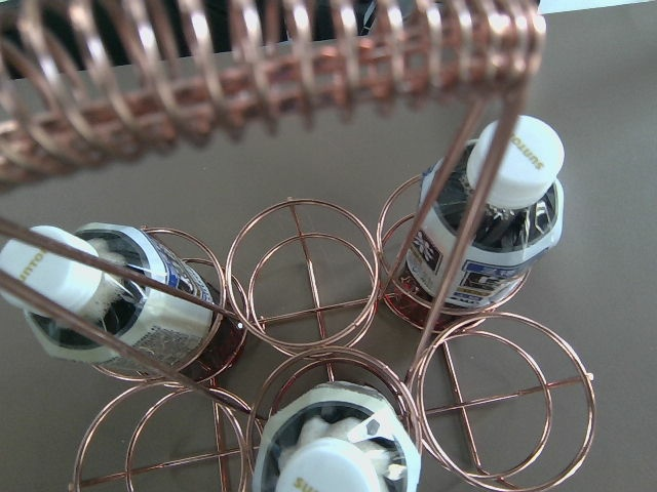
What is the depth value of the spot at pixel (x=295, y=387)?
Approximately 35.3 centimeters
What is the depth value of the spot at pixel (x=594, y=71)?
Approximately 43.4 centimeters
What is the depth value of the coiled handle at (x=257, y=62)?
Approximately 6.3 centimeters
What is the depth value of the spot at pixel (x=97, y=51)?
Approximately 6.5 centimeters
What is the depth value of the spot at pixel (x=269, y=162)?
Approximately 42.1 centimeters
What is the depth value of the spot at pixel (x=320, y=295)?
Approximately 37.9 centimeters
